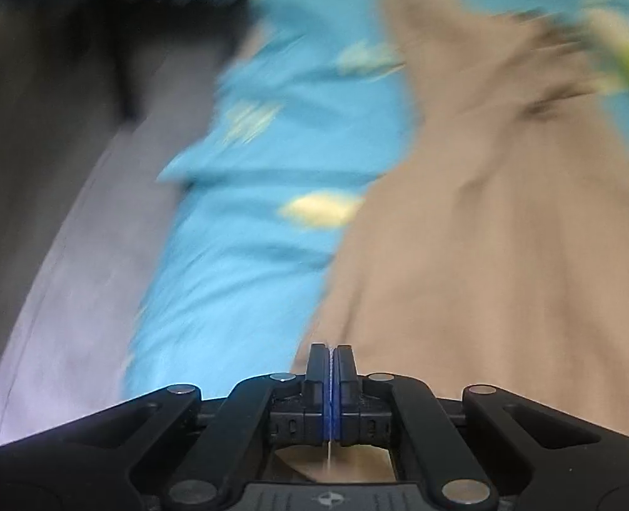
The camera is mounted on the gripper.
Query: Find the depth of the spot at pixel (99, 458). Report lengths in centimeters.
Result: 6.5
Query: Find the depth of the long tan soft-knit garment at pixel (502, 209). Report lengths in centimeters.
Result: 34.3
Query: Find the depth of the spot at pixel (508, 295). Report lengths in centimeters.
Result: 29.6
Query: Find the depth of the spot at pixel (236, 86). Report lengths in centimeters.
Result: 40.5
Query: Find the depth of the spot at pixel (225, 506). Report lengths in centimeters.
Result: 6.0
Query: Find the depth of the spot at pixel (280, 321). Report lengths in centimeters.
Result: 28.1
